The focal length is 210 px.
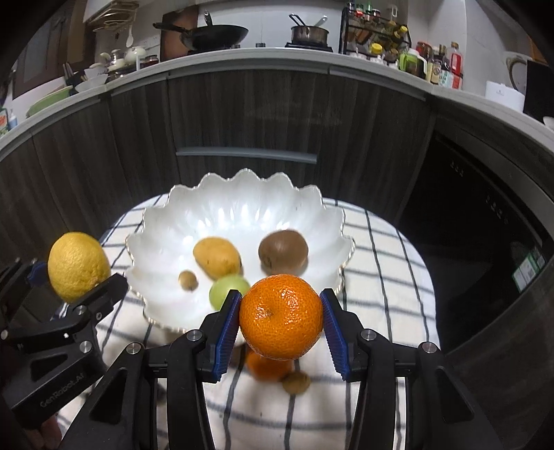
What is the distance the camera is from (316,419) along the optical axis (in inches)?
5.95

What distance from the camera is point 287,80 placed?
562 millimetres

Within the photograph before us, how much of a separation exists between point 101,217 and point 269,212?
0.965 m

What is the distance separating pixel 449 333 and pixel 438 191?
0.435 meters

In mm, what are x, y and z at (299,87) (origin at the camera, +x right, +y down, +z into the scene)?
(62, -497, 574)

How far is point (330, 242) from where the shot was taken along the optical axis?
0.898 ft

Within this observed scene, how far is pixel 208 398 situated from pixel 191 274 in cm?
15.0

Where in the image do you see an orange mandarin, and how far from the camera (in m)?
[281,317], 0.097 m

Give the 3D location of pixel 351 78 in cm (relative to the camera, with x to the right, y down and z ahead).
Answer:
(23.0, -51.9, 51.9)

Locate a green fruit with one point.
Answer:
(225, 290)

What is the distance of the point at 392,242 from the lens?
0.343m

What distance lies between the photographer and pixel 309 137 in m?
0.695

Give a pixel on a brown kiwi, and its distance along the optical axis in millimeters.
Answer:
(283, 253), 249 millimeters

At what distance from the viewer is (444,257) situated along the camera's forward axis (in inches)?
19.52

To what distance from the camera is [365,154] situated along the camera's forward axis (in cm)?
70.0

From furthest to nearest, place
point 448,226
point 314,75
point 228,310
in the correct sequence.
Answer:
point 314,75 → point 448,226 → point 228,310

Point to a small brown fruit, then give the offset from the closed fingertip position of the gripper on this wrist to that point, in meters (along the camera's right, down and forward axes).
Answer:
(188, 279), offset (-0.116, 0.015, 0.114)

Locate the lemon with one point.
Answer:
(78, 265)

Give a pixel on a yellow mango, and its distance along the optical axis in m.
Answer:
[216,258], 0.248 m

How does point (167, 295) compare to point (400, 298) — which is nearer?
point (167, 295)

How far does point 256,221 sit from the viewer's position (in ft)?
1.154

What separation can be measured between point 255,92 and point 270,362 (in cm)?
75.1

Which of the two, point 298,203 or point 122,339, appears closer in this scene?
point 122,339
